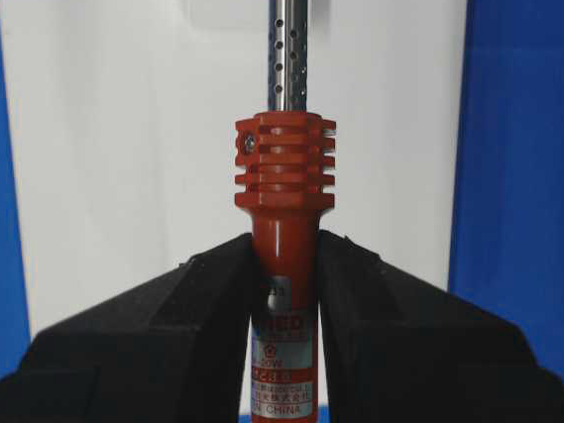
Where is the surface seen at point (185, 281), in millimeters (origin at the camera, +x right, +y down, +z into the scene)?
(-16, 12, 107)

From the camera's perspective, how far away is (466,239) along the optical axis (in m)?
0.361

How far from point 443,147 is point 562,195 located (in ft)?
0.263

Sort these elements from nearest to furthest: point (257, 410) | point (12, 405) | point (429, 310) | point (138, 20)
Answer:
1. point (12, 405)
2. point (429, 310)
3. point (257, 410)
4. point (138, 20)

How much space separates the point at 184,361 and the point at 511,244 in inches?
12.73

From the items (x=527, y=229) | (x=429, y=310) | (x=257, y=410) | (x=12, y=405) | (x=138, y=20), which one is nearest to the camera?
(x=12, y=405)

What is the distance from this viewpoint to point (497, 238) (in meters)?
0.364

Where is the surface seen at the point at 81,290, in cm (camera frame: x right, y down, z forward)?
(-10.1, 4.0, 32.7)

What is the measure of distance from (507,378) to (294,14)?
105mm

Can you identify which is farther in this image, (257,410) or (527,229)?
(527,229)

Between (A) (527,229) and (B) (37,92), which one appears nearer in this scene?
(B) (37,92)

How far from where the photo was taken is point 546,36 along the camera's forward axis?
339mm

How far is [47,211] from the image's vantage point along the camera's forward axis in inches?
12.39

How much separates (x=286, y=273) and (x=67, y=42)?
7.91 inches

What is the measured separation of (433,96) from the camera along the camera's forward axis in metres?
0.335

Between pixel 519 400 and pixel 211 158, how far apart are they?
0.262 metres

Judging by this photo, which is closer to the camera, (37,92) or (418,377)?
(418,377)

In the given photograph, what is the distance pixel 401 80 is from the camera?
33.0cm

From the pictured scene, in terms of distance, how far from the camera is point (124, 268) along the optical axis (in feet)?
1.077

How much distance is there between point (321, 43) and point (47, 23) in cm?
12.8

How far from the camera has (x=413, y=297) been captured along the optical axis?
9.7 centimetres

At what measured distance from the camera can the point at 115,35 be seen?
30.1 centimetres

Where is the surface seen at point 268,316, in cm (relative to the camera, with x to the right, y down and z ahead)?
(-0.3, 2.5, 15.0)
